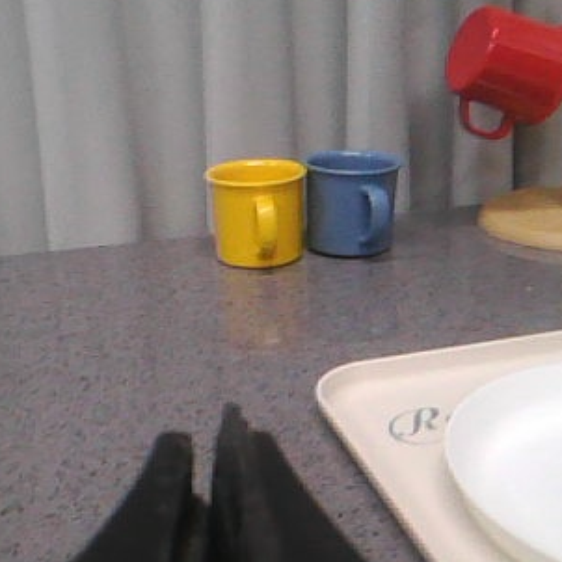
Looking from the camera, where would a wedge on the blue mug seen at x=352, y=181 stop it from drifting sideways into the yellow mug seen at x=257, y=190, right or left?
Answer: left
To carry the blue mug seen at x=352, y=181 over to the yellow mug seen at x=257, y=190, should the arm head toward the left side of the frame?
Answer: yes
